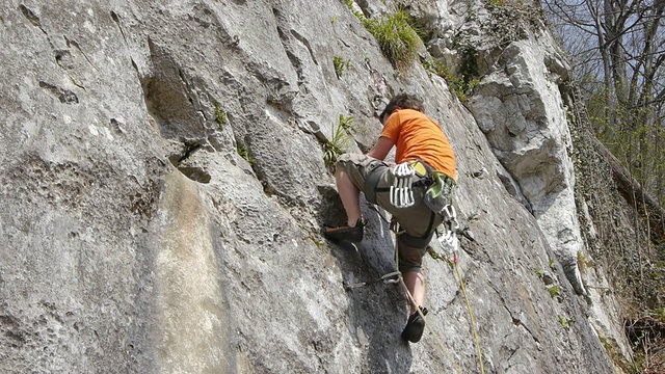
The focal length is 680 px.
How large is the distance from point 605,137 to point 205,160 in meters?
11.8

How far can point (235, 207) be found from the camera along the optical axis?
4.20 meters

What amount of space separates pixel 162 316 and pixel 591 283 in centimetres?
819

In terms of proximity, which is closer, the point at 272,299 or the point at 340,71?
the point at 272,299

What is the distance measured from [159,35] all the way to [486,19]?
6.90 metres

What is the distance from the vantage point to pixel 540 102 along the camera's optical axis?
9.47 metres

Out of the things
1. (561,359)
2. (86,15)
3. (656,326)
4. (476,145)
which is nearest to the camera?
(86,15)

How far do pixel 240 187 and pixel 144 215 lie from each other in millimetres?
906

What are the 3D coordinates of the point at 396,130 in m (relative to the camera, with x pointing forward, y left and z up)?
(5.18, -0.49, 0.43)

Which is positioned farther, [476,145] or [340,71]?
[476,145]

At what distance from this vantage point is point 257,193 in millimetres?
4418

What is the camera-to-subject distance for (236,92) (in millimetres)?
4730

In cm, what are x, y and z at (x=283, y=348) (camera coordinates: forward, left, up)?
(384, 28, -92)

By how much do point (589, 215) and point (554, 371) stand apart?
185 inches

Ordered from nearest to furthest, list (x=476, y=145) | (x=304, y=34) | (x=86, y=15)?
(x=86, y=15) < (x=304, y=34) < (x=476, y=145)

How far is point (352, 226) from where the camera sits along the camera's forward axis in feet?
15.3

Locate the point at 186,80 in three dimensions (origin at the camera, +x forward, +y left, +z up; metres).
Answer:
(4.42, 0.95, 0.70)

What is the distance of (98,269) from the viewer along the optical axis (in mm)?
3094

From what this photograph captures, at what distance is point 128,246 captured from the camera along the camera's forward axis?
332 centimetres

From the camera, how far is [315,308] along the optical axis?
4.26 metres

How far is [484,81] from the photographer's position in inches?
380

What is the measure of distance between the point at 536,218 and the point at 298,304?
6.11 meters

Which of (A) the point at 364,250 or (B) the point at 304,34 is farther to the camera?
(B) the point at 304,34
